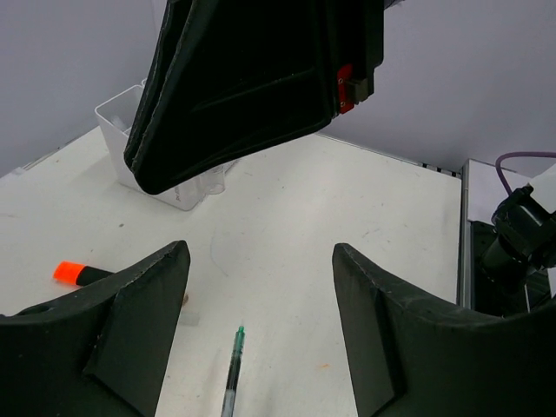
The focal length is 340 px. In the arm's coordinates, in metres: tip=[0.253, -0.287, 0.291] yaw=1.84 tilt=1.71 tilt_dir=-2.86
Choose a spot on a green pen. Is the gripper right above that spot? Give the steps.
Green pen: pixel (228, 403)
Going straight down, the gripper lands: below the picture
Gap right in the picture ≈ -0.018 m
Gap up in the picture ≈ 0.024 m
Picture right, in the arm's axes = (cos(yaw), sin(yaw)) = (cos(1.84), sin(1.84)) = (-0.266, 0.964)
Picture up, in the arm's axes = (-sin(yaw), cos(yaw)) = (-0.964, -0.266)
Move = gap right × picture right + gap up × picture up = -0.018 × (-0.266, 0.964) + 0.024 × (-0.964, -0.266) = (-0.018, -0.024) m
Goal = tip + move = (0.253, -0.287) + (-0.018, -0.024) = (0.235, -0.311) m
Distance to move = √((-0.018)² + (-0.024)²) = 0.030 m
Lined up (within 0.02 m)? 0.030 ≥ 0.02, so no
